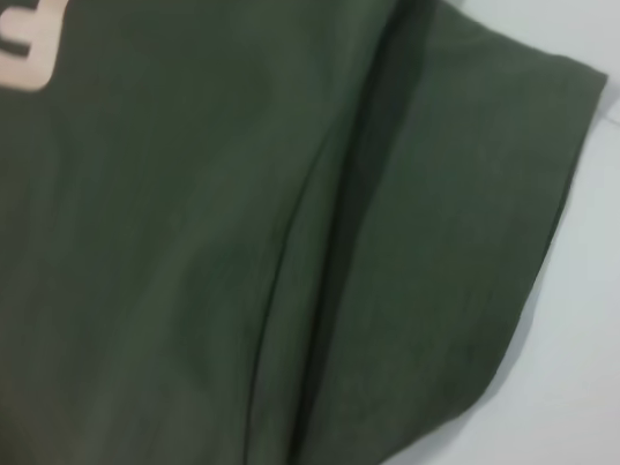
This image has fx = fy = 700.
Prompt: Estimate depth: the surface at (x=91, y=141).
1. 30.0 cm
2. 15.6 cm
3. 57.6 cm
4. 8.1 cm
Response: 1

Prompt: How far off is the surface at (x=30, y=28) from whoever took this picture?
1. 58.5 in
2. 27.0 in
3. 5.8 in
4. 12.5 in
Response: 4

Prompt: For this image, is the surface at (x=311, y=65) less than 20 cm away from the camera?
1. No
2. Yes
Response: 1

